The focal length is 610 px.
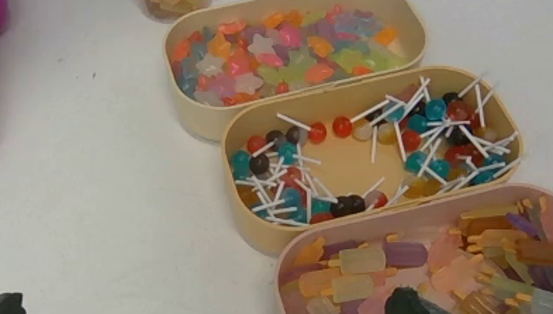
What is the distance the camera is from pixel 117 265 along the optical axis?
388 mm

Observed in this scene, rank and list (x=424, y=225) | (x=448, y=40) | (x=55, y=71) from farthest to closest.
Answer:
1. (x=448, y=40)
2. (x=55, y=71)
3. (x=424, y=225)

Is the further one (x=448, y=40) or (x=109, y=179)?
(x=448, y=40)

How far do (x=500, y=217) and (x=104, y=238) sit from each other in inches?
9.96

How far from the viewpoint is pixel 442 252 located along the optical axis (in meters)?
0.390

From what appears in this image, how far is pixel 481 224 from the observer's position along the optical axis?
0.386 meters

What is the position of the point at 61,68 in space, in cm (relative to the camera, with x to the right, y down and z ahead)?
(-17.7, -7.2, 49.2)

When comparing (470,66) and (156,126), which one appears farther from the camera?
(470,66)

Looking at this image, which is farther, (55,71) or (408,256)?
(55,71)

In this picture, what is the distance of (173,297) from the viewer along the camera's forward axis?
376mm

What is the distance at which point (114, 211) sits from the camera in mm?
413

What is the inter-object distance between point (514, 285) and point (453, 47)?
0.221 m

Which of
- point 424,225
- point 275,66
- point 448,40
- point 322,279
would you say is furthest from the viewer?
point 448,40

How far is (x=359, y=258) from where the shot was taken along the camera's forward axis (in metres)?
0.376

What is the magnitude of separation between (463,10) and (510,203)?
8.50 inches

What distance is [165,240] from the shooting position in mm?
401

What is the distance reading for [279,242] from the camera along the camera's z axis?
37.4 centimetres

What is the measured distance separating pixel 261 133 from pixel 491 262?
0.172 meters

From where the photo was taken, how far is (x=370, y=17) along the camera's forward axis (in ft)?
1.672

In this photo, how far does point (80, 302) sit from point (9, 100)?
0.190m

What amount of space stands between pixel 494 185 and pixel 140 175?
9.23 inches

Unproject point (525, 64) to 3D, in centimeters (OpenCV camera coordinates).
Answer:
(19.3, -7.0, 51.1)

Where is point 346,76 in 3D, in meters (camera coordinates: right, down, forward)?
(0.049, -0.057, 0.460)
